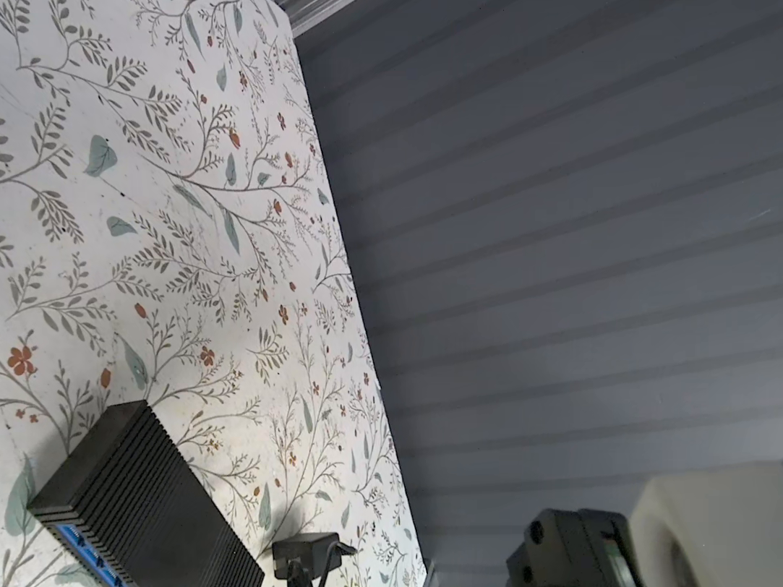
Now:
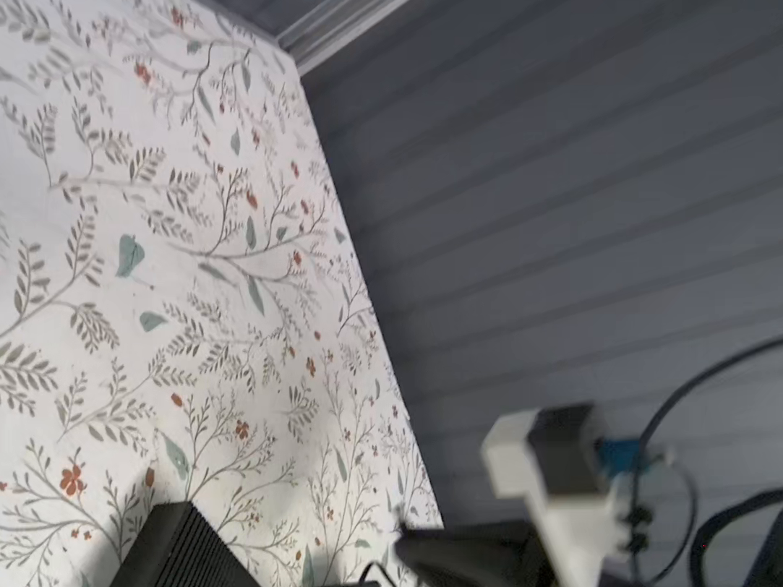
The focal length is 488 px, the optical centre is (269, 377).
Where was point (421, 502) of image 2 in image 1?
[386, 470]
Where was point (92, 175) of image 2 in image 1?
[67, 67]
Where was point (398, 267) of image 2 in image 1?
[378, 238]
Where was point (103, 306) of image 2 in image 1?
[68, 198]
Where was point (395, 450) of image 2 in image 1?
[364, 415]
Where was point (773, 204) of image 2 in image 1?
[741, 194]
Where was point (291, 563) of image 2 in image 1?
[248, 497]
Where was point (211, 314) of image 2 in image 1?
[183, 236]
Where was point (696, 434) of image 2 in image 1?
[654, 417]
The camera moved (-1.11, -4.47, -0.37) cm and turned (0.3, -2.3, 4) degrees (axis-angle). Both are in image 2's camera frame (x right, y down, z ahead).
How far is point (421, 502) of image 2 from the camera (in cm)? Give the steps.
In image 1: (386, 470)
Lens distortion: small, but non-square pixels can throw off triangulation
Depth ~ 61.0 cm
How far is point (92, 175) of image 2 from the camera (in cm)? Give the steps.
In image 1: (67, 67)
Lens distortion: small, but non-square pixels can throw off triangulation
Depth ~ 28.8 cm
